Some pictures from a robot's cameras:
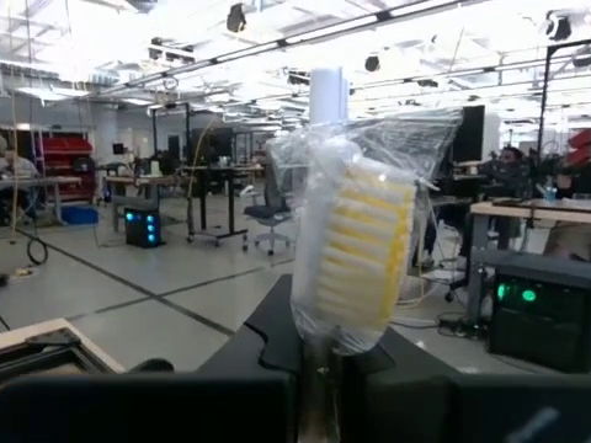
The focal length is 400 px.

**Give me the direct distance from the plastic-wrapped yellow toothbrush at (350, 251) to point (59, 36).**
Close to 20.2 ft.

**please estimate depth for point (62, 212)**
Roughly 18.4 ft.

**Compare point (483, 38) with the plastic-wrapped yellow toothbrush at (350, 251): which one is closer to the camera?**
The plastic-wrapped yellow toothbrush at (350, 251) is nearer.

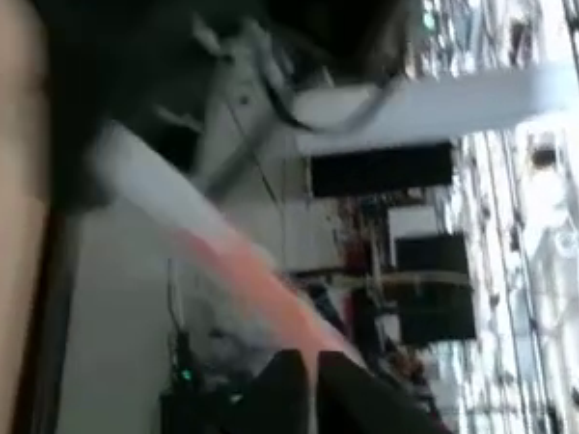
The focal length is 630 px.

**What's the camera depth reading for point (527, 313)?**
Point (527, 313) sits about 15.5 ft away.

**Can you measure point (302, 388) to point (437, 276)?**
They're about 11.8 ft apart.

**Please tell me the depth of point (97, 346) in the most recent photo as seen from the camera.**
It's roughly 7.6 ft from the lens.

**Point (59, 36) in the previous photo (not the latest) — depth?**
About 16.0 ft.

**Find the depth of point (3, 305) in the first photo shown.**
Roughly 9.2 ft from the viewpoint.

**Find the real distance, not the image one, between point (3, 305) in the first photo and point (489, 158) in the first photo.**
Just about 12.4 ft.

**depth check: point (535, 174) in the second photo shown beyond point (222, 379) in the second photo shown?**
yes

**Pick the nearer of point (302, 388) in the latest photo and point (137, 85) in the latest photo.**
Pretty sure it's point (302, 388) in the latest photo.

